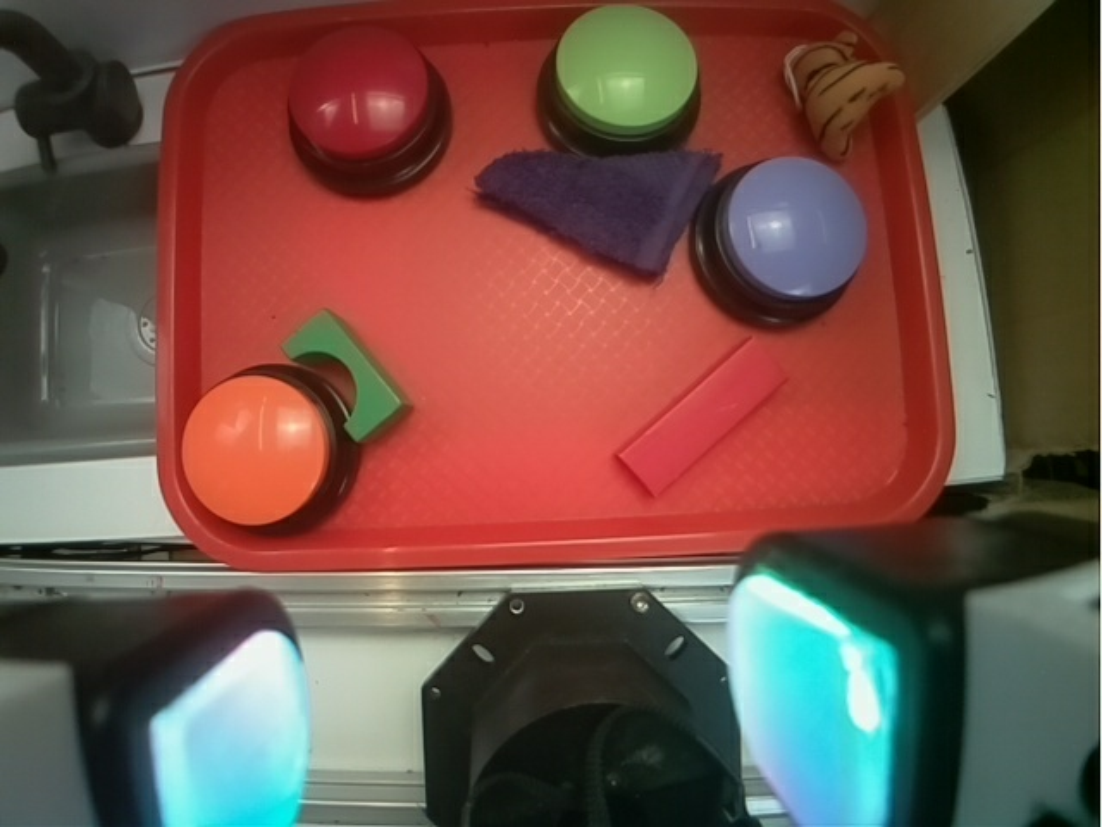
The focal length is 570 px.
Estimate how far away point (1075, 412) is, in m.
0.273
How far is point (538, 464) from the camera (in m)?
0.300
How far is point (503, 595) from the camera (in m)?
0.289
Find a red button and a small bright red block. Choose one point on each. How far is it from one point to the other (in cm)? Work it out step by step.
Red button: at (360, 100), depth ≈ 27.7 cm
Small bright red block: at (701, 416), depth ≈ 29.4 cm
Gap in the image plane ≈ 23.5 cm
Depth gap = 29.4 - 27.7 = 1.7 cm
Distance = √(gap in the image plane² + depth gap²) = √(23.5² + 1.7²) = 23.6 cm
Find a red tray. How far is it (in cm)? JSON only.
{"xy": [517, 517], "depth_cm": 29.8}
